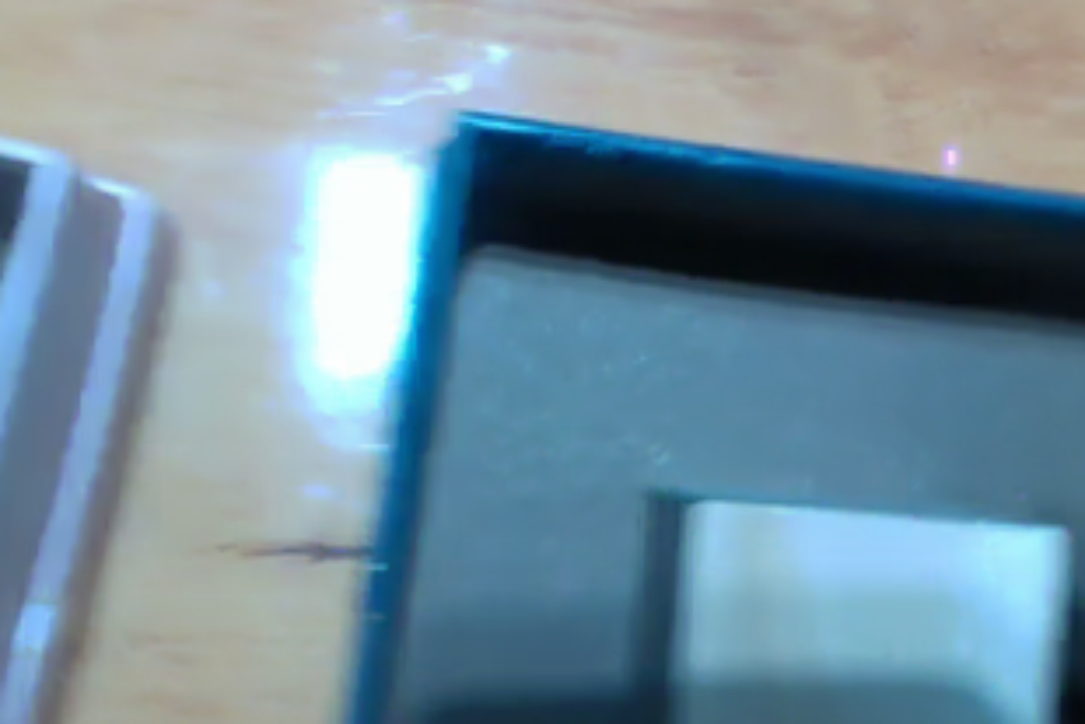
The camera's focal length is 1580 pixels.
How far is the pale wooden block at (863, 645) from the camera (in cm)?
24.2
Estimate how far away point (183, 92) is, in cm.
31.2
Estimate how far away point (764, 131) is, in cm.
31.6
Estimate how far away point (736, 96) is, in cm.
31.6
